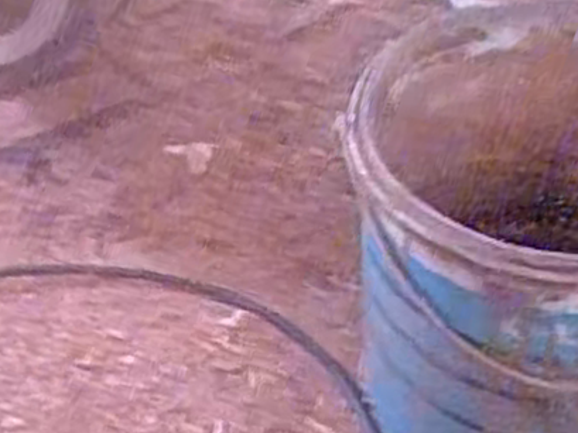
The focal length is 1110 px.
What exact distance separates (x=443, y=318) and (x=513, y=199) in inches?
6.57

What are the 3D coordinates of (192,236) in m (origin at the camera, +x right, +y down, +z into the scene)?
(-0.063, 0.013, 0.719)

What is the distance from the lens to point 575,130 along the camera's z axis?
1.947 feet

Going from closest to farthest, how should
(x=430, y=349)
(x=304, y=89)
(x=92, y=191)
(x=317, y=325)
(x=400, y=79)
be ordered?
1. (x=430, y=349)
2. (x=400, y=79)
3. (x=317, y=325)
4. (x=92, y=191)
5. (x=304, y=89)

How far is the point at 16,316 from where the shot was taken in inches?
26.33

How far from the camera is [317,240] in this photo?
698mm

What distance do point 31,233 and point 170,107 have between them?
149mm

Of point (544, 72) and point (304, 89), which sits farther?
point (304, 89)

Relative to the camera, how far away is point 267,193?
0.74 m

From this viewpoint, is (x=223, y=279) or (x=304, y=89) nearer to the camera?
(x=223, y=279)

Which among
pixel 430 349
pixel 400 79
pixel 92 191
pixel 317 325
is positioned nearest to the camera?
pixel 430 349

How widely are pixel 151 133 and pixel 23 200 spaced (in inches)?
4.16

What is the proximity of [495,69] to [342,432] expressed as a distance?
20.5 centimetres

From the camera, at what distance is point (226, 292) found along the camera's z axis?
675 millimetres

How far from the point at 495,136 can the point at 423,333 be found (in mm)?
156

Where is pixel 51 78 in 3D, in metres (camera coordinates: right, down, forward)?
(-0.177, -0.103, 0.821)

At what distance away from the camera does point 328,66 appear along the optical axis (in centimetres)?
84.7

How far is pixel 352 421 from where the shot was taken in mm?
594

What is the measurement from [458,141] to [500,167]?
0.03 m

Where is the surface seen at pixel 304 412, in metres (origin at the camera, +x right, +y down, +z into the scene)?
(0.008, 0.107, 0.601)

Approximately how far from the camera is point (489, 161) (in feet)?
1.99

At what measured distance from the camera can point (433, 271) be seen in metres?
0.45

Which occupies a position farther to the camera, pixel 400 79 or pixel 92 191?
pixel 92 191
